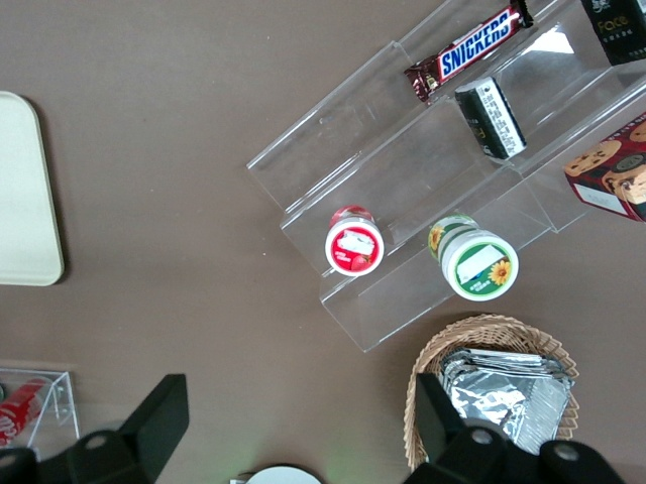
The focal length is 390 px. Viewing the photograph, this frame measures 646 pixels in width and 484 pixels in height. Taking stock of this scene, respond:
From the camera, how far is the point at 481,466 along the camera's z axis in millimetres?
85

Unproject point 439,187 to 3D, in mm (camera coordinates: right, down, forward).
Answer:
(148, -74, 514)

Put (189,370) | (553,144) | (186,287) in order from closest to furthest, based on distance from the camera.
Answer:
(553,144) < (186,287) < (189,370)

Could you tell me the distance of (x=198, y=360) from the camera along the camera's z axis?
604 millimetres

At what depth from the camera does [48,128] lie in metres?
0.51

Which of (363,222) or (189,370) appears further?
(189,370)

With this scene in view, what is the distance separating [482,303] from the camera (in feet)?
1.84

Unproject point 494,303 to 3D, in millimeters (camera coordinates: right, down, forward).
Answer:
(241, 88, 561)

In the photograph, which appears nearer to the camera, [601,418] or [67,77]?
[67,77]

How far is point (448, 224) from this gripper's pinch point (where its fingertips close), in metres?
0.25

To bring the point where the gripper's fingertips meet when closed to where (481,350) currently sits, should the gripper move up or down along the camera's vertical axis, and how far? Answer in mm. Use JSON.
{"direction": "down", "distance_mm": 90}

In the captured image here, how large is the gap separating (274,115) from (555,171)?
0.33 meters

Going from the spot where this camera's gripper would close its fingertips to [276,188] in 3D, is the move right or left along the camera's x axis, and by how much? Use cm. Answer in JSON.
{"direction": "left", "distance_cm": 6.0}

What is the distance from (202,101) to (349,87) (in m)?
0.19

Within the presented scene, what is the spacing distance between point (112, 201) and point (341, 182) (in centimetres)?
32.2

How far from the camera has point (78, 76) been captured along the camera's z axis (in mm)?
491

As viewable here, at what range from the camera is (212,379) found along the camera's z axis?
0.61 metres

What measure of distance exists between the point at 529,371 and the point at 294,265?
347 mm

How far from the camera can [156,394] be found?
12.1cm

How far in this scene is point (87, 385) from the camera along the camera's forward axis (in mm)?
623

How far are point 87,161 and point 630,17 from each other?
0.62 metres

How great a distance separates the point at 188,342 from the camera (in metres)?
0.60

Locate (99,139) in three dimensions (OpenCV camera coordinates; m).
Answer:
(-0.303, -0.137, 0.513)

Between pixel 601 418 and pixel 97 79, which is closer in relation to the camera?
pixel 97 79

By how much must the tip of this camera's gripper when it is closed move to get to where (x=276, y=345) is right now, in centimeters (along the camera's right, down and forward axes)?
(-6.9, 10.4, 43.8)

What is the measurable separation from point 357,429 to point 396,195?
38.8cm

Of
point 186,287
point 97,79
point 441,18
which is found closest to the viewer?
point 441,18
